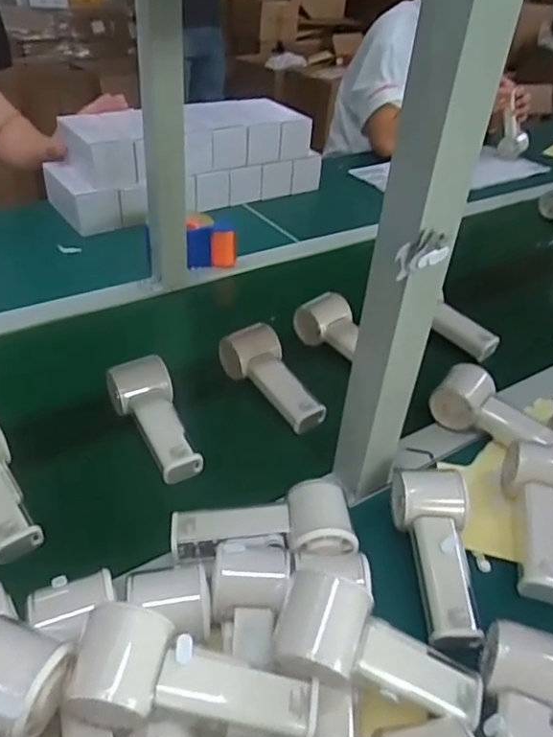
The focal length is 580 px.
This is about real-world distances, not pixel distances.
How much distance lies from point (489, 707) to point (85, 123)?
98.4cm

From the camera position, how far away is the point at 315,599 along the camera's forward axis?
0.377m

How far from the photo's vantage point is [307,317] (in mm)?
743

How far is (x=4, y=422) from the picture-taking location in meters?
0.812

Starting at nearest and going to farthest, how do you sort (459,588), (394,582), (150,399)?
1. (459,588)
2. (394,582)
3. (150,399)

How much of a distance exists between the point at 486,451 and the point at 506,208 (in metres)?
0.790

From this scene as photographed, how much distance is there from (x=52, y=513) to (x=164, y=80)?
0.551 metres

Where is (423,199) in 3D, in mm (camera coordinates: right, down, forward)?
(95, -109, 376)

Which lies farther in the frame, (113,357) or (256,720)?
(113,357)

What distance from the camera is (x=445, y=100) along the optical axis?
339 millimetres

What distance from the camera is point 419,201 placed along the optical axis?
14.93 inches

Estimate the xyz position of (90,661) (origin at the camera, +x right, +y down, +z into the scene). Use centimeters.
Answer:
(-11.1, 17.5, 34.2)

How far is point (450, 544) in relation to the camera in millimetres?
485

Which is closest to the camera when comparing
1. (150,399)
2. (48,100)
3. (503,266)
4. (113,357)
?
(150,399)

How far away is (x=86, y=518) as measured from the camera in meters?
0.737

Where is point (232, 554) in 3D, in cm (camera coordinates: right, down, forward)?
(-3.4, 14.2, 43.9)

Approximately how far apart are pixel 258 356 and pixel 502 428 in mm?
281

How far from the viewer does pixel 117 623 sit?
1.165 ft

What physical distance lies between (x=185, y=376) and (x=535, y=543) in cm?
55.8

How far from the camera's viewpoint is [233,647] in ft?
1.326

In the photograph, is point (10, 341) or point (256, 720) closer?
point (256, 720)

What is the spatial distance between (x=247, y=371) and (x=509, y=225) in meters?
0.850

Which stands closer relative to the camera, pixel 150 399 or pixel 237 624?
pixel 237 624
